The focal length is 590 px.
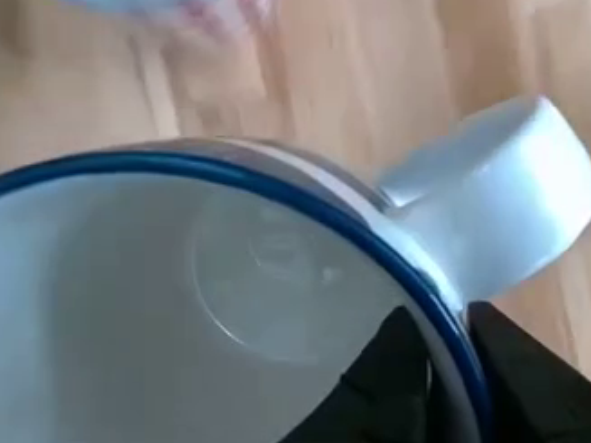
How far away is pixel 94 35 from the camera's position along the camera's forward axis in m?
0.30

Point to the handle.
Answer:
(510, 192)

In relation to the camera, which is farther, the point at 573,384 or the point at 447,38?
the point at 447,38

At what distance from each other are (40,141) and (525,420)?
0.29 metres

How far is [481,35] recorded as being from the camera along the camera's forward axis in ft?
0.92

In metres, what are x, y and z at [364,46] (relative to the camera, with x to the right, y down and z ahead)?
(0.034, -0.086, 0.288)

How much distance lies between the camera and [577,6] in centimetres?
27.5

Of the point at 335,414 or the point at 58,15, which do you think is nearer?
the point at 335,414

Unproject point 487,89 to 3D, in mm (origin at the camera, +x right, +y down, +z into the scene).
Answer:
(95, -65, 281)

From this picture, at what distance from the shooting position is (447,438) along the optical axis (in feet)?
0.28

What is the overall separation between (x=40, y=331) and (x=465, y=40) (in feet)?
0.79

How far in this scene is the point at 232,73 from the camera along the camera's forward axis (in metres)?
0.30

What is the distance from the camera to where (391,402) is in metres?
0.07

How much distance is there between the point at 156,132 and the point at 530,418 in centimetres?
26.5

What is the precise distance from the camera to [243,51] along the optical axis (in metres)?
0.29

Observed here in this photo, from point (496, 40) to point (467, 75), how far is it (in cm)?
2.2

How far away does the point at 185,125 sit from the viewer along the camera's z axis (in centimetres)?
30.0
